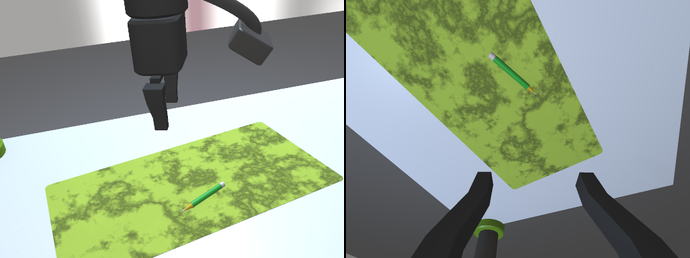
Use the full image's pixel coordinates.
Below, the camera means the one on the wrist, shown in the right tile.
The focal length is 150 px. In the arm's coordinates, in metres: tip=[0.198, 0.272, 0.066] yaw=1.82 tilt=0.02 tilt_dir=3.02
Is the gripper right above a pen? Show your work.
Pen: pixel (510, 72)
Where the gripper would land: (526, 101)
Offset right in the picture ~ -0.023 m
Offset up in the picture ~ 0.047 m
Picture right, in the arm's axes = (cos(yaw), sin(yaw)) = (cos(1.82), sin(1.82)) = (-0.247, 0.969)
Picture up, in the arm's axes = (-sin(yaw), cos(yaw)) = (-0.969, -0.247)
Move = offset right * picture right + offset up * picture up = -0.023 * (-0.247, 0.969) + 0.047 * (-0.969, -0.247) = (-0.040, -0.034) m
Goal = tip + move = (0.198, 0.272) + (-0.040, -0.034) = (0.158, 0.238) m
Length of the move = sqrt((-0.040)**2 + (-0.034)**2) = 0.052 m
Lined up (within 0.02 m)? 0.052 >= 0.02, so no
